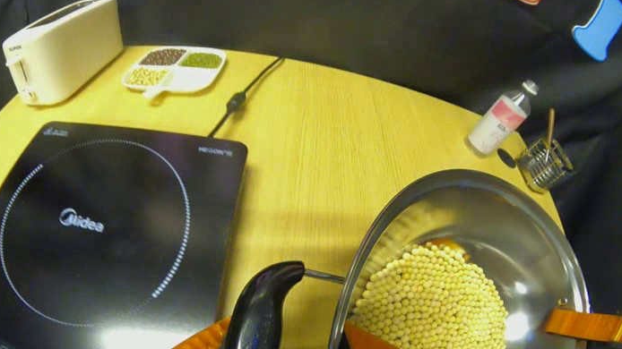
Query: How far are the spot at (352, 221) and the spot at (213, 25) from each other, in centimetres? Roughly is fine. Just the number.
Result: 48
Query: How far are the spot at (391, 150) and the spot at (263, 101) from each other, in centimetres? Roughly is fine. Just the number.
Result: 21
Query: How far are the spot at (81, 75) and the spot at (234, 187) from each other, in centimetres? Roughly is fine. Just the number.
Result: 39
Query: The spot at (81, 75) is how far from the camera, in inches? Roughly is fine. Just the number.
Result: 13
